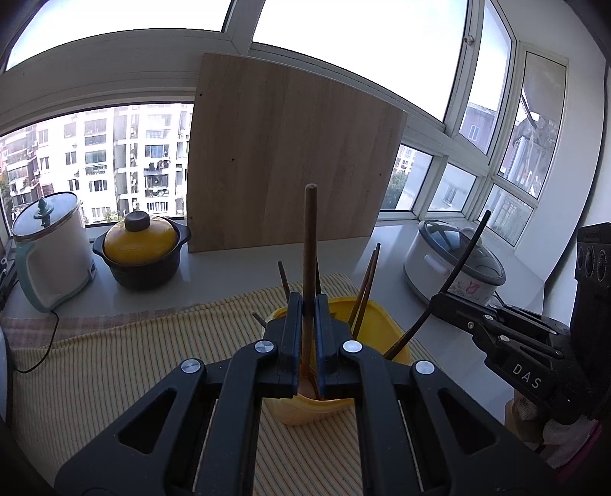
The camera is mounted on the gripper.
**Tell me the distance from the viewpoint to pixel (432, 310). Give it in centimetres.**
It's roughly 15.3cm from the lens.

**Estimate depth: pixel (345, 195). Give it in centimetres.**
The camera is 61.5cm from pixel (345, 195).

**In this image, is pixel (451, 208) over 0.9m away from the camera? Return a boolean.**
True

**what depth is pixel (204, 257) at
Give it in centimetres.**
It's roughly 47.9cm from the lens.

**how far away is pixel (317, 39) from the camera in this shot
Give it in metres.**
It's roughly 0.431m from the lens.

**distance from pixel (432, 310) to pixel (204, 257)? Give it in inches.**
About 17.8in, straight-line.

